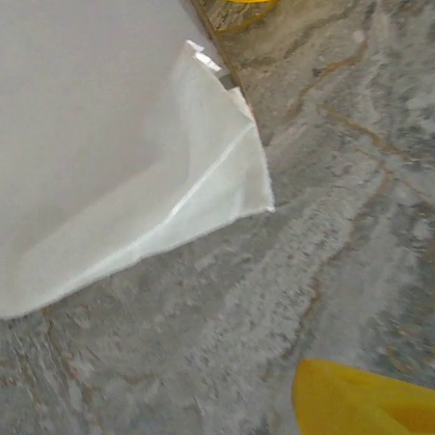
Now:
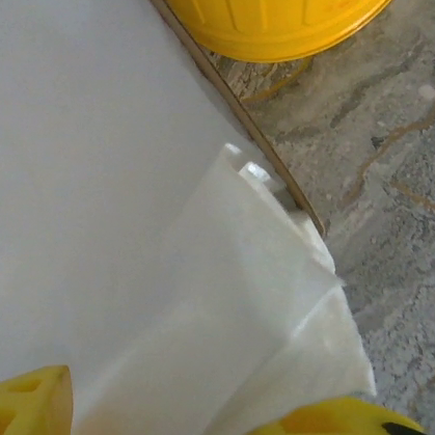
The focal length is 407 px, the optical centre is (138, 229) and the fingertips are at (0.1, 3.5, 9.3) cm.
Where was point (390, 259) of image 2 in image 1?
[314, 164]
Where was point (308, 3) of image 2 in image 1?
out of view
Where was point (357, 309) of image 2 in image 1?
[285, 202]
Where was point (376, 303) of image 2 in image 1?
[299, 198]
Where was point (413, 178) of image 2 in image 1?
[339, 102]
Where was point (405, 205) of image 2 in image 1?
[330, 123]
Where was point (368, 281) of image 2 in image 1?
[295, 181]
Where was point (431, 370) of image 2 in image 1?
[332, 250]
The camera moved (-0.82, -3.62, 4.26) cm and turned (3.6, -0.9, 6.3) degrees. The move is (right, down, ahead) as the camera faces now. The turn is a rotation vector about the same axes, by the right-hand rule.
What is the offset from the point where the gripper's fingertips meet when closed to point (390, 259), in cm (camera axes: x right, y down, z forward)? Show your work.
Same point in image 1: (314, 164)
Lens distortion: small
Corrected for the turn = (314, 164) rotated by (-3.6, 0.9, -6.3) degrees = (313, 170)
Shift in y = 170 - 259 = -89 px
Pixels from centre = 170 - 229 = -59 px
Depth = (focal length * move down - pixels from centre * move ahead) / shift = (407 * (-3.62) - (-59) * 4.26) / (-89) = (-1473.34 - (-251.34)) / (-89) = -1222 / (-89) = 13.7 cm
Right of the camera = (x - centre x) * depth / focal length = (390 - 138) * 13.7 / 407 = 8.5 cm
Down from the camera = (y - centre y) * depth / focal length = (259 - 229) * 13.7 / 407 = 1.0 cm
From the fingertips = (right, down, depth) - fingertips = (8.5, 1.0, 13.7) - (0.1, 3.5, 9.3) = (8.4, -2.5, 4.4) cm
Between the fingers? no
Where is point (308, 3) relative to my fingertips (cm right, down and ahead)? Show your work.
Same point in image 1: out of view, so can't triangulate
Estimated depth ~ 10.6 cm
Right of the camera = (x - centre x) * depth / focal length = (308 - 138) * 10.6 / 407 = 4.4 cm
Down from the camera = (y - centre y) * depth / focal length = (3 - 229) * 10.6 / 407 = -5.9 cm
From the fingertips = (right, down, depth) - fingertips = (4.4, -5.9, 10.6) - (0.1, 3.5, 9.3) = (4.3, -9.4, 1.3) cm
Between the fingers? no
